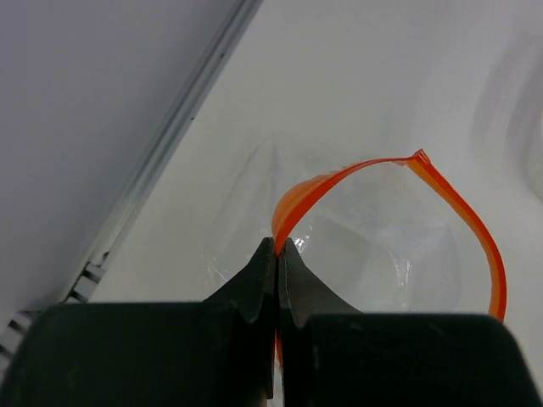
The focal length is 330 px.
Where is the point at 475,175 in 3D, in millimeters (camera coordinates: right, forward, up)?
(229, 376, 33)

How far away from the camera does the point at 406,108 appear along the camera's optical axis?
0.42 meters

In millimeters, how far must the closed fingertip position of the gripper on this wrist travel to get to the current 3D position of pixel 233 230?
260

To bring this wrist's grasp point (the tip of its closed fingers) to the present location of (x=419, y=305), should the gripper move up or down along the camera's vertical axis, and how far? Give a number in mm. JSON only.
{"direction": "down", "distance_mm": 87}

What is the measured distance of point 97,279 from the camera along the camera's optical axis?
0.42 m

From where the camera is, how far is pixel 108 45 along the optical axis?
39.1 centimetres

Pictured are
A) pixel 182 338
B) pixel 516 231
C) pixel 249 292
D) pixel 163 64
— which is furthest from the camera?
pixel 163 64

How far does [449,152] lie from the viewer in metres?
0.39

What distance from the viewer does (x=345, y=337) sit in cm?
3.2

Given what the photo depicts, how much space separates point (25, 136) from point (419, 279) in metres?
0.45

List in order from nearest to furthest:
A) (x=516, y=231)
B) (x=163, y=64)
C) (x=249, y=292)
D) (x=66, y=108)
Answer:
(x=249, y=292)
(x=516, y=231)
(x=66, y=108)
(x=163, y=64)

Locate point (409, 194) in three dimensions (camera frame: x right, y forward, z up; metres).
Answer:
(0.156, 0.387, 0.011)

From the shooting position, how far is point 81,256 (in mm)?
461

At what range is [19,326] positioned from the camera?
411 millimetres

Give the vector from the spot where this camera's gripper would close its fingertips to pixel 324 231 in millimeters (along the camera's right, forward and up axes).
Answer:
(56, 237, -12)

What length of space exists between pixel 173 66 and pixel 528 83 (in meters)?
0.47

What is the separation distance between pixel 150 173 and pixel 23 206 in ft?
0.49

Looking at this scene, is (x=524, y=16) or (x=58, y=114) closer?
(x=58, y=114)

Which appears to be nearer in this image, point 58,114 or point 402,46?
point 58,114

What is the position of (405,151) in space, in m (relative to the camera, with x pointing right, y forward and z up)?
(0.156, 0.398, 0.064)

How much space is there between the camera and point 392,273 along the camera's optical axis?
14.10 inches

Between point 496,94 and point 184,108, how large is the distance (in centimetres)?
41.3

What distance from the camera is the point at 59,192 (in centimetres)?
40.9

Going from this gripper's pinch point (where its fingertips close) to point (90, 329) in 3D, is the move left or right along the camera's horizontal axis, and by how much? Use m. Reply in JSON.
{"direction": "left", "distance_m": 0.020}

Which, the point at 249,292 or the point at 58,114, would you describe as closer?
the point at 249,292

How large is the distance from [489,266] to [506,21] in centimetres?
32.6

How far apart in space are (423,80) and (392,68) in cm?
4.4
